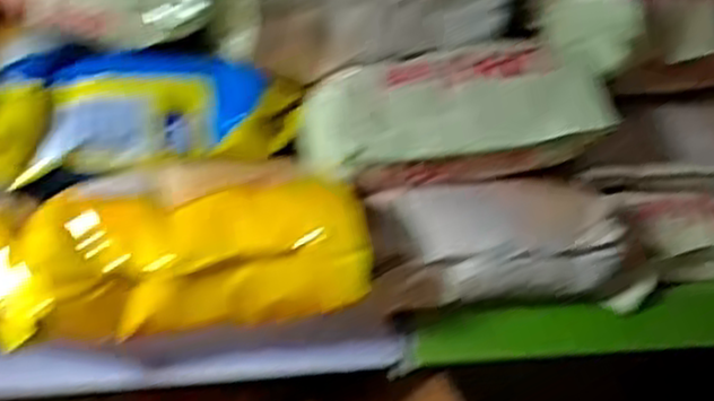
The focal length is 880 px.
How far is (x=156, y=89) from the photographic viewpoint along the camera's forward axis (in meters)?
0.511

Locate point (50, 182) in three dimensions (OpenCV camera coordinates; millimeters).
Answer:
(-173, -10, 505)

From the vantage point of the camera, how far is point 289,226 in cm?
47.6

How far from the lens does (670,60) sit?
0.559 meters

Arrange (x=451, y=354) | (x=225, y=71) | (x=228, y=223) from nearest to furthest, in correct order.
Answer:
(x=228, y=223)
(x=225, y=71)
(x=451, y=354)

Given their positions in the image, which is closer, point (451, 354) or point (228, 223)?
point (228, 223)

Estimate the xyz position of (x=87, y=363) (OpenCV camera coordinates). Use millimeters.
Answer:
(-162, 98, 538)

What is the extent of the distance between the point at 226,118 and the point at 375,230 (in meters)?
0.110

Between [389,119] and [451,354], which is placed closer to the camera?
[389,119]

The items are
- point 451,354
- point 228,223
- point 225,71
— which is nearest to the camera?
point 228,223

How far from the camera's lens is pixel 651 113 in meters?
0.621

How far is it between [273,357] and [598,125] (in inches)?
9.60

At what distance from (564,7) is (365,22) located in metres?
0.127

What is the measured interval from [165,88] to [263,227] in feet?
0.348

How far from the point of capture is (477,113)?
525mm

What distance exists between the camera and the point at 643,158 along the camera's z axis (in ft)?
1.995

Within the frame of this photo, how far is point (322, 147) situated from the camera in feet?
1.738

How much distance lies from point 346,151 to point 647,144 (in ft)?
0.771

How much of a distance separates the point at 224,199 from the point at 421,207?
122 millimetres

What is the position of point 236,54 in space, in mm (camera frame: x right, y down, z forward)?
(-70, -84, 516)

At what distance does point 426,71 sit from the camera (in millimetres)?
522

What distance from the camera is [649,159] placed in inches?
23.96
